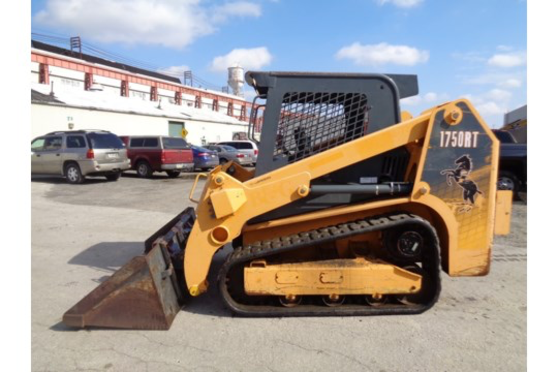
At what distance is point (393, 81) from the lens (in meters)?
3.43

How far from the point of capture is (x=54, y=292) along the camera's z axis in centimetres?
401

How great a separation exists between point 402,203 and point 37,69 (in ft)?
105

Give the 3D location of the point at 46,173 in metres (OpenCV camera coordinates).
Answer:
(-8.85, -0.46, 13.45)

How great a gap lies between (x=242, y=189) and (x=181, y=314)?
54.4 inches

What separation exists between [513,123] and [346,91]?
15.5 m

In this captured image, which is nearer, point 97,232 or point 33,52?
point 97,232

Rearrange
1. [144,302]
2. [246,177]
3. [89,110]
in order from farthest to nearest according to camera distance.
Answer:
[89,110], [246,177], [144,302]

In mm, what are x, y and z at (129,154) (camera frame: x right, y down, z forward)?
(-6603, -1390, 15586)

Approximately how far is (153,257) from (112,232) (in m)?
3.61

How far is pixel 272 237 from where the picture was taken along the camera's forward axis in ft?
11.8

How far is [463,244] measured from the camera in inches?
130

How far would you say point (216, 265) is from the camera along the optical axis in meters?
4.68

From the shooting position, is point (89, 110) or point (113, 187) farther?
point (89, 110)

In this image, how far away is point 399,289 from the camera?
3303 millimetres

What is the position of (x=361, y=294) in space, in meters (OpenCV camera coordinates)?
(0.79, 1.03, 3.36)

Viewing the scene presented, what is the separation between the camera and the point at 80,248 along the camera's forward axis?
559cm

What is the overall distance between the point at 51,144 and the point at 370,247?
13.9 meters

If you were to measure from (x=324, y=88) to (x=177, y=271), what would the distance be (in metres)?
2.44

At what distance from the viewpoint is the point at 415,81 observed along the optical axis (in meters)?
3.52

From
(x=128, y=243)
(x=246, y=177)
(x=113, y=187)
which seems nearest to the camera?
(x=246, y=177)

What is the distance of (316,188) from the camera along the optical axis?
3281 millimetres

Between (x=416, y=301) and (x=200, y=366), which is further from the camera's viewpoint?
(x=416, y=301)
